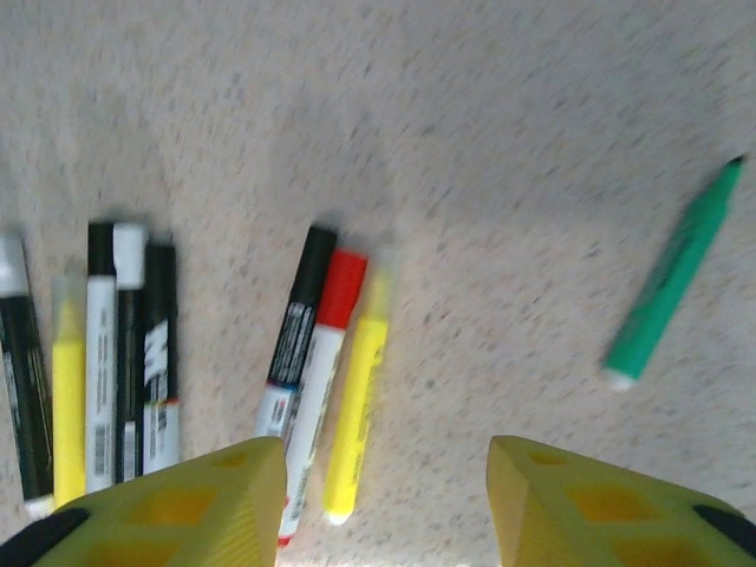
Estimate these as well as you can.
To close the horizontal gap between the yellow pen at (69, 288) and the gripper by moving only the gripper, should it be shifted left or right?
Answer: Left.
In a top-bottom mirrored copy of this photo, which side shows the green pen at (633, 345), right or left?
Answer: Right.
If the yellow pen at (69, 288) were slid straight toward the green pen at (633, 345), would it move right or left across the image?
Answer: Right.
